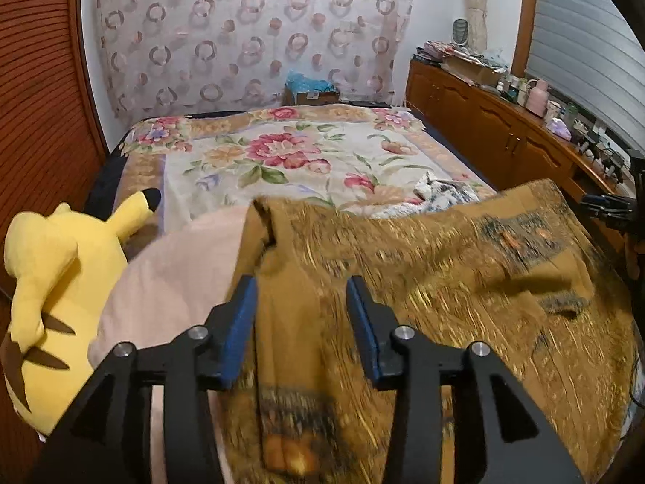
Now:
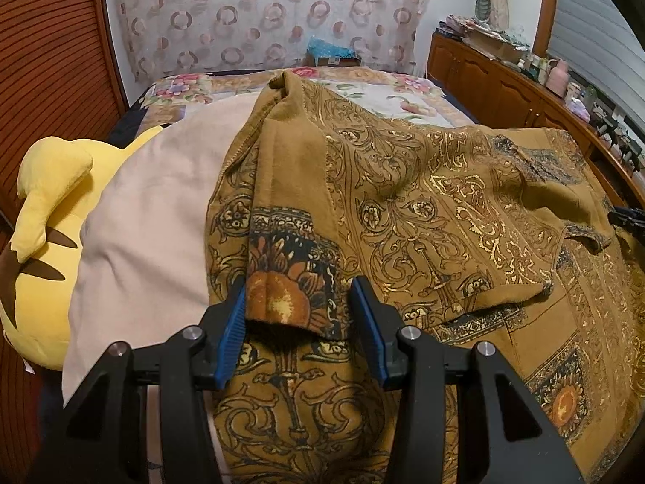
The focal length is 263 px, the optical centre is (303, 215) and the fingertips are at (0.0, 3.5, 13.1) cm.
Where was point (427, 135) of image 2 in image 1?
[415, 251]
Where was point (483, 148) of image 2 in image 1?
[471, 240]
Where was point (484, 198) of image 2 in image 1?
[463, 305]
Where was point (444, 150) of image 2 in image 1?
[431, 260]
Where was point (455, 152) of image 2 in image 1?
[442, 255]
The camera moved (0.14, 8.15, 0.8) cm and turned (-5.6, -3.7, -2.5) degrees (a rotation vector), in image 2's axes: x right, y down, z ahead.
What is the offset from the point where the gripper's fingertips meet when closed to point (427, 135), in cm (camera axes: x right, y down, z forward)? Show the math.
Match in image 1: (415, 251)
Lens distortion: too large to triangulate
Depth ≈ 19.8 cm
Right of the camera ≈ 10.5 cm
Down from the camera ≈ -6.7 cm
Offset = (right, down, depth) − fingertips = (10.5, -6.7, 19.8) − (0.0, 3.5, 13.1) = (10.5, -10.2, 6.7) cm
Between the fingers? no
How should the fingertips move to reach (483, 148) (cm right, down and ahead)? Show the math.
Match in image 1: (471, 240)
Lens distortion: too large to triangulate
Depth ≈ 21.6 cm
Right of the camera ≈ 18.4 cm
Down from the camera ≈ -6.8 cm
Offset = (right, down, depth) − fingertips = (18.4, -6.8, 21.6) − (0.0, 3.5, 13.1) = (18.4, -10.3, 8.5) cm
Between the fingers? no
